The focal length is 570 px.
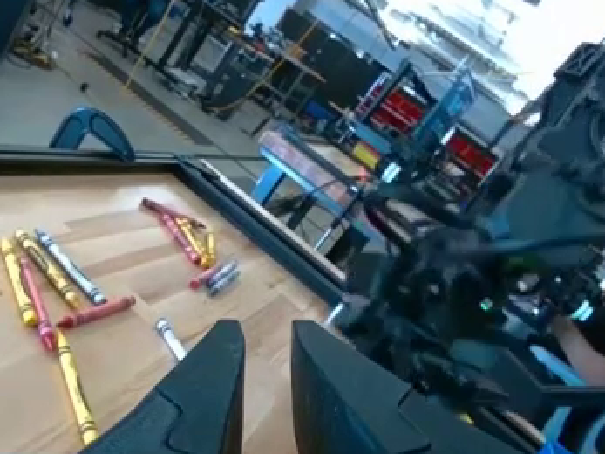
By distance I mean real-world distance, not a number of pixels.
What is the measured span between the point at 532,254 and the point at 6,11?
349.5cm

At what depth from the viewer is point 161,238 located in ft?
1.997

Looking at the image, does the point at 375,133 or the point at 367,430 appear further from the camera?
the point at 375,133

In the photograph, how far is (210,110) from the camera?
15.203 ft

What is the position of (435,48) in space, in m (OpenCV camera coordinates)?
(1.008, -1.391, 4.653)

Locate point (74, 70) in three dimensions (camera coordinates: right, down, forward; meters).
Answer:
(-1.622, -1.112, 3.858)

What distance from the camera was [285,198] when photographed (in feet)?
6.878

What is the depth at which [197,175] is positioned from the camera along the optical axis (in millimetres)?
838

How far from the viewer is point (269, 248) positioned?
2.621ft

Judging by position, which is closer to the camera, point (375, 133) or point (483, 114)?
point (375, 133)

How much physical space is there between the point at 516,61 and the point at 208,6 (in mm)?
2396

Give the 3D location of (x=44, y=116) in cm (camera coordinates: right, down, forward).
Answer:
(-149.5, -64.6, 311.8)

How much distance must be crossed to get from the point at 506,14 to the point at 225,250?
4434 millimetres

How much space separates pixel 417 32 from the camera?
4644mm

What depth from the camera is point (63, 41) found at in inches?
168.37

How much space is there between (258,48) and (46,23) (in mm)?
1663

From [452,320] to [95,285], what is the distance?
10.71 inches

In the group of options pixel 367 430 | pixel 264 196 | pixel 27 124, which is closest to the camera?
pixel 367 430

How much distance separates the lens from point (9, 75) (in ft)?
10.774

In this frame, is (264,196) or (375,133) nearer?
(264,196)

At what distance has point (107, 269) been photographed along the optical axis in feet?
1.561

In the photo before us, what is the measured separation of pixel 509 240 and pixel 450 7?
15.170ft

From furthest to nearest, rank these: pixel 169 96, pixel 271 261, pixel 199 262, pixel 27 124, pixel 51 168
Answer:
pixel 169 96, pixel 27 124, pixel 271 261, pixel 199 262, pixel 51 168
